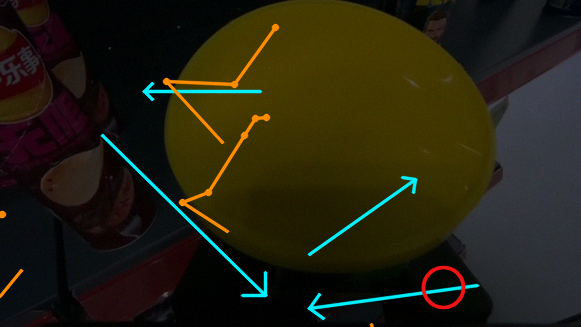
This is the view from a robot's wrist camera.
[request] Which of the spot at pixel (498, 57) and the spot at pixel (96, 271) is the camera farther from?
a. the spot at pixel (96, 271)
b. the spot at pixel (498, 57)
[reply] b
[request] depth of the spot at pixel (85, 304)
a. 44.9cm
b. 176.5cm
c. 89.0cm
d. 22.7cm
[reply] d
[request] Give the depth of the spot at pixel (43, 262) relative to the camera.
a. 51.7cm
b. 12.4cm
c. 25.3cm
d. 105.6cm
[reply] c
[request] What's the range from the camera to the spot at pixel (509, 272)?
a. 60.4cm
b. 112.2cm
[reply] b
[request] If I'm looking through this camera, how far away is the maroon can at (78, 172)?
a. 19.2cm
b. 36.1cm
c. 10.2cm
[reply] a
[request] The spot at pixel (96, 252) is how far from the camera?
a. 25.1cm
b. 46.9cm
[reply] a
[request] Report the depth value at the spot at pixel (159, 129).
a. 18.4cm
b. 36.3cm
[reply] b
